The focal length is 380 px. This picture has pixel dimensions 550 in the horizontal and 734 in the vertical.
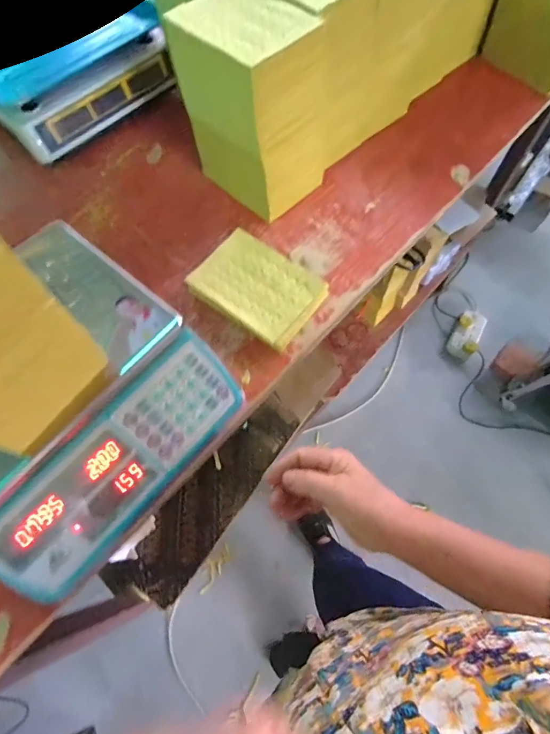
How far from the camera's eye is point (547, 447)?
1.276m

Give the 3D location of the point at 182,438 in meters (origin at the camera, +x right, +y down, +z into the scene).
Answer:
(-0.103, 0.080, 0.426)

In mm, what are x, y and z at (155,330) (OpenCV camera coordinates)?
(-130, -39, 412)

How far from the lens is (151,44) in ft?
2.173

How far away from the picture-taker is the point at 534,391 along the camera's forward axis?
44.86 inches

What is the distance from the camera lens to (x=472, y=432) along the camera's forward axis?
1350 mm

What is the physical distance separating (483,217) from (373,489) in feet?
3.194

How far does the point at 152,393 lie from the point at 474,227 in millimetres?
982

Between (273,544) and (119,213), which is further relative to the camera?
(273,544)

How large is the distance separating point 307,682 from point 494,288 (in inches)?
63.73

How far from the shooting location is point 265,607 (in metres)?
1.148

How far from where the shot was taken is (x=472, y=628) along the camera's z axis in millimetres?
223

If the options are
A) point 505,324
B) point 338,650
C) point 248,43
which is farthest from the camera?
point 505,324

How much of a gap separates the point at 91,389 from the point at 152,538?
653mm

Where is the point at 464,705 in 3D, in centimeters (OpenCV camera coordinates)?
(9.0, 16.1, 18.2)

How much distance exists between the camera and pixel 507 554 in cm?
32.7

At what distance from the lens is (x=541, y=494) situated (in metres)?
1.268

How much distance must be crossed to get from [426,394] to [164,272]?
112.4 cm

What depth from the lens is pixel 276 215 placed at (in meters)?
0.583

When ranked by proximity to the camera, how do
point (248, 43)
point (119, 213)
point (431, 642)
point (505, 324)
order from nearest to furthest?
point (431, 642), point (248, 43), point (119, 213), point (505, 324)

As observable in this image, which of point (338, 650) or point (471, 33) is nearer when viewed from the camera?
point (338, 650)

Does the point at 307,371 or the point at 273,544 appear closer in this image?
the point at 307,371
